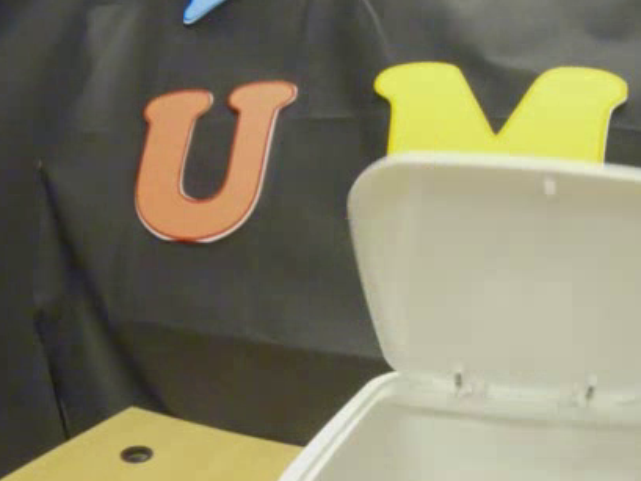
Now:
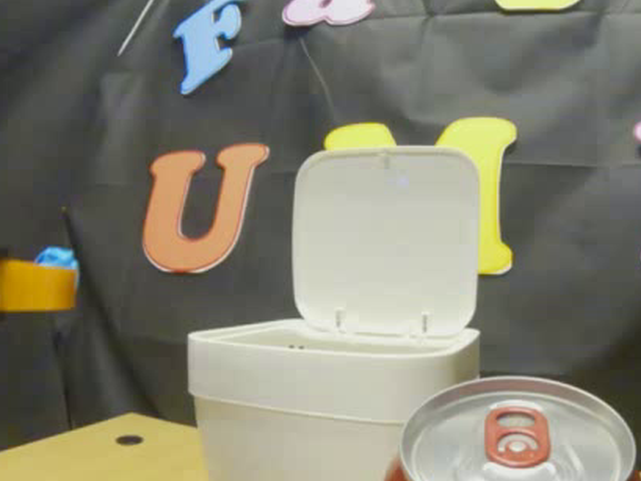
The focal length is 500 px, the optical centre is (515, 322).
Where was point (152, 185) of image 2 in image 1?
[147, 133]
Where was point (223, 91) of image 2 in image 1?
[237, 19]
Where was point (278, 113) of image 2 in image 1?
[310, 46]
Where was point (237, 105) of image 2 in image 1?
[256, 36]
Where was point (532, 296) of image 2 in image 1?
hidden
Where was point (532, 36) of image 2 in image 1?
out of view
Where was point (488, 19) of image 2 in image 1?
out of view
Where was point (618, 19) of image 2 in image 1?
out of view
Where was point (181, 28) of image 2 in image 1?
out of view
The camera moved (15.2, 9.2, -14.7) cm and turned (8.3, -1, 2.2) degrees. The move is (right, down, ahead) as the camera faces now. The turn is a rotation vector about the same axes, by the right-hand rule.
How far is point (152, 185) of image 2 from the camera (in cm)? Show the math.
Same point in image 1: (147, 133)
Lens distortion: too large to triangulate
Depth by eye ≈ 85.7 cm
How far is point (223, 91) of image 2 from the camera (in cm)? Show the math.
Same point in image 1: (237, 19)
Lens distortion: too large to triangulate
Depth by eye ≈ 85.3 cm
